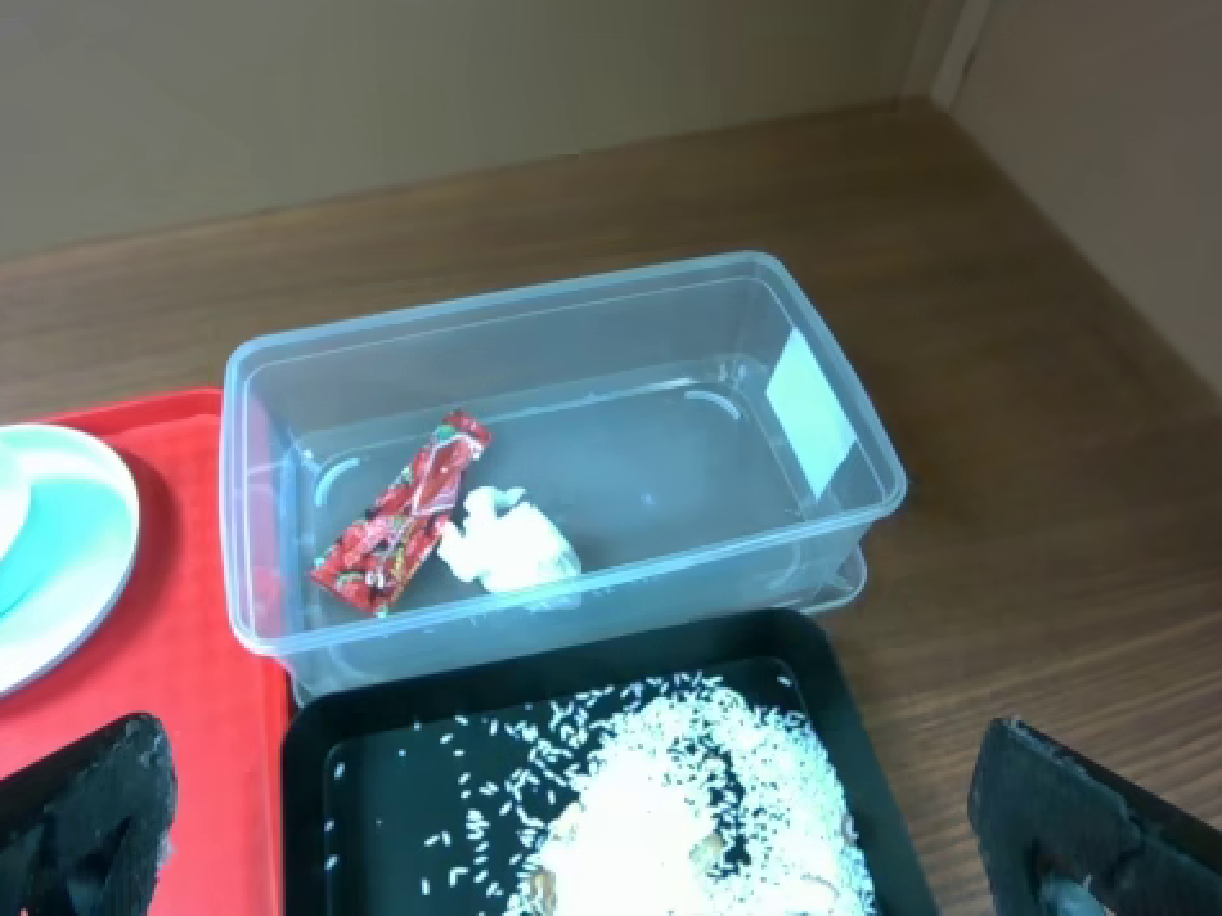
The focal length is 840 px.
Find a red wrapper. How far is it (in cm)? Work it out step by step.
Pixel: (364, 569)
Endpoints: (342, 599), (478, 423)
Span in the image = sqrt((478 - 342)^2 + (599 - 423)^2) = 222 px
True span ≈ 12.9 cm
Depth = focal length * true span / span in the image = 840 * 12.9 / 222 = 48.8 cm
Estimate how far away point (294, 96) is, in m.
0.602
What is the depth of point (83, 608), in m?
0.458
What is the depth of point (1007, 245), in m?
0.644
